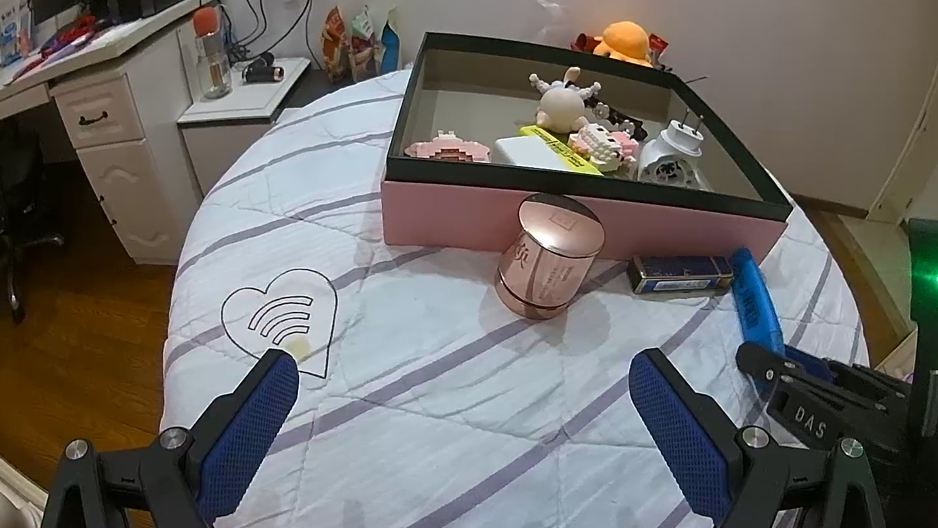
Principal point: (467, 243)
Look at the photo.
In the camera's frame, with x right, y down, z forward, what is the (x, y, z) position of the pink-and-white block toy in cm?
[11.1, -7.2, 29.1]
Give the 3D coordinates of the rose-gold jar relative to the camera origin, in cm, with the axis convention x right, y down, z forward.
[3.9, 1.3, 18.4]
Along the camera axes (x right, y down, z forward), how far is the white plug adapter from the camera in each direction? Give signed values in cm.
[16.3, -6.3, 26.9]
pos of the orange plush relative to cam, x right, y down, z forward, in cm
[47.9, -55.8, 99.0]
